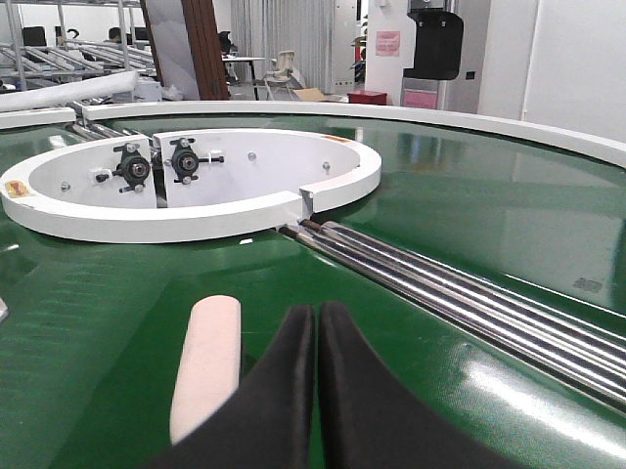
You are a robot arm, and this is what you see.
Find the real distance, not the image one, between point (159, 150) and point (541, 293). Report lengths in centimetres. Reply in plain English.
Point (159, 150) and point (541, 293) are 85 cm apart.
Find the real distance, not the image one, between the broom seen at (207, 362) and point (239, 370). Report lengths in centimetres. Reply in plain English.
The broom seen at (207, 362) and point (239, 370) are 2 cm apart.
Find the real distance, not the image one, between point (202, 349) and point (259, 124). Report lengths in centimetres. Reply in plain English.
Point (202, 349) and point (259, 124) are 123 cm apart.
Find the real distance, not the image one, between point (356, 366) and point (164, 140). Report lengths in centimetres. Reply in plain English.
Point (356, 366) and point (164, 140) are 107 cm apart.
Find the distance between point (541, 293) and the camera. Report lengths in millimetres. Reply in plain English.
Along the camera's viewing axis, point (541, 293) is 499 mm out.
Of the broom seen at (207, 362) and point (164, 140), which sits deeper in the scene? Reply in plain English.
Ranking the broom seen at (207, 362) and point (164, 140) by depth, the farther comes out as point (164, 140).
